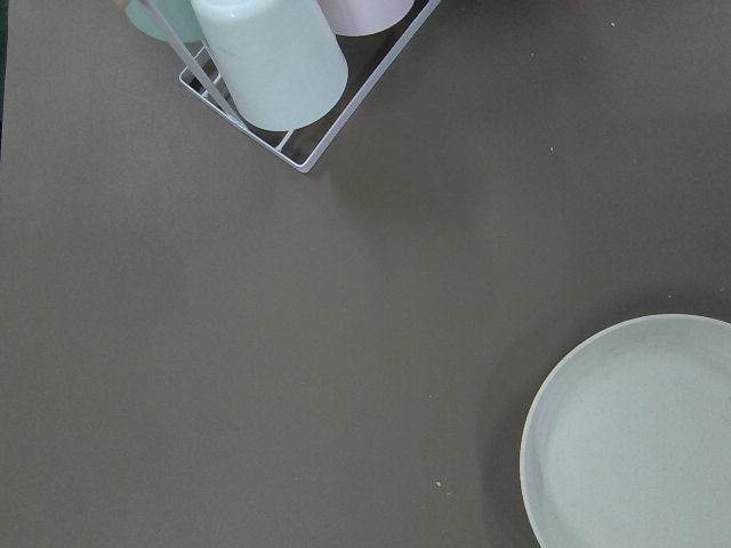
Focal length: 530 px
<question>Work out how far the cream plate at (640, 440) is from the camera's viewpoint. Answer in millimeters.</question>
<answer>I'd estimate 358 millimeters.</answer>
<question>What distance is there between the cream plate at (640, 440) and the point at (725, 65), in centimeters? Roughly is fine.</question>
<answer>About 28 centimeters.</answer>
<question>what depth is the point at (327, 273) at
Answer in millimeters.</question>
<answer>It's 405 millimeters away.</answer>
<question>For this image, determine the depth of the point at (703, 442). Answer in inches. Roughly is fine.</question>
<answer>I'd estimate 14 inches.</answer>
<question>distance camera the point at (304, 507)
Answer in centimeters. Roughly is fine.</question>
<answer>38 centimeters from the camera.</answer>
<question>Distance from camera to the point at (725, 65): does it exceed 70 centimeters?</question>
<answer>No.</answer>
